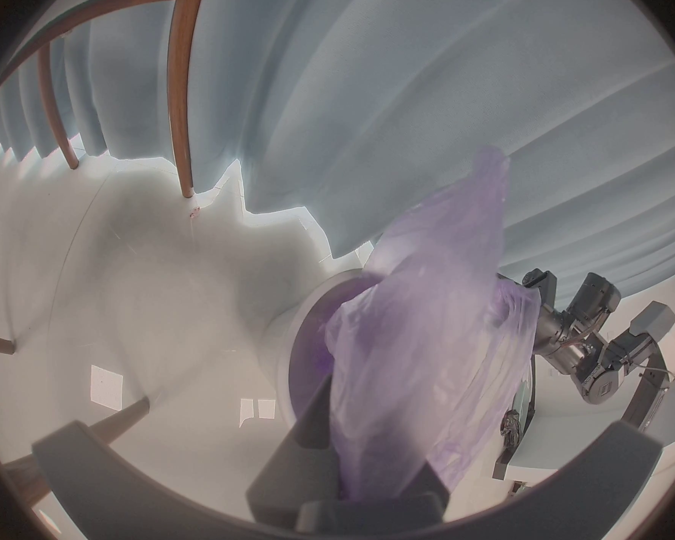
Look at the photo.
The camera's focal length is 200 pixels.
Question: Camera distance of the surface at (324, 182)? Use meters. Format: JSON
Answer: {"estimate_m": 0.390}

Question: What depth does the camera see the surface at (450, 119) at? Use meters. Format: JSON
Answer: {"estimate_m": 0.188}

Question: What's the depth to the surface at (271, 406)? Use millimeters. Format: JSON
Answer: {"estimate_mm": 325}

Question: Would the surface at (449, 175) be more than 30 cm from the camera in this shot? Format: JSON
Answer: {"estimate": false}

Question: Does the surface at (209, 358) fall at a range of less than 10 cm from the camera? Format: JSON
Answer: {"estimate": false}

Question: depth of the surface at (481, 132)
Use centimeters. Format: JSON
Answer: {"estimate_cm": 17.0}

